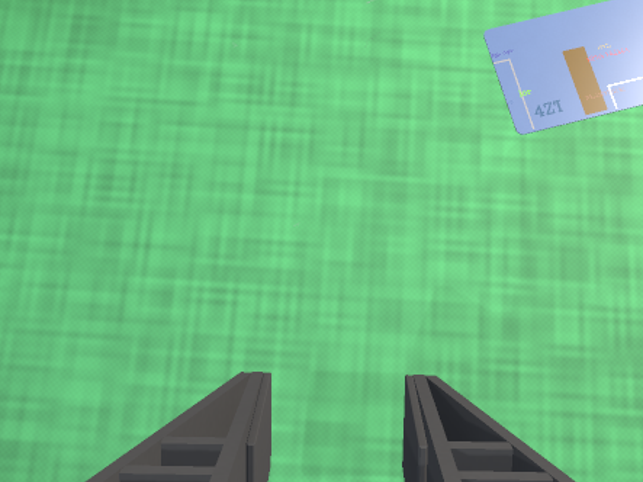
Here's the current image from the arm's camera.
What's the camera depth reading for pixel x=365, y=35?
16 in
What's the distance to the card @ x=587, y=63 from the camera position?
15 in
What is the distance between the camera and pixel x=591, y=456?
14 in
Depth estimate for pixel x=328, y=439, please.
14 in
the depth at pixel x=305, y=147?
15 in
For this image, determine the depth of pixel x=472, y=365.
14 in
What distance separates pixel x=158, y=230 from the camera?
15 in
